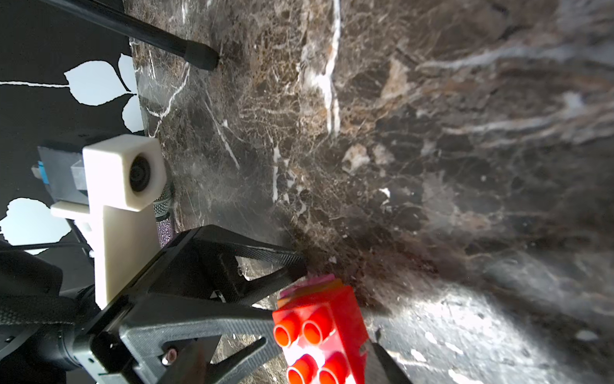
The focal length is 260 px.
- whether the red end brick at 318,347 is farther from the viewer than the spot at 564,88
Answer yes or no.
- yes
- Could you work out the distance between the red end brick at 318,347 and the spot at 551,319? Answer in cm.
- Roughly 8 cm.
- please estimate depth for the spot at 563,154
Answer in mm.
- Close to 85 mm.
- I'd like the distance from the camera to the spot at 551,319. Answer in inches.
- 4 in.
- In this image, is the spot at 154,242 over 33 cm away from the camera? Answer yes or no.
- no
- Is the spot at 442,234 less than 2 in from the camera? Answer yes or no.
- no
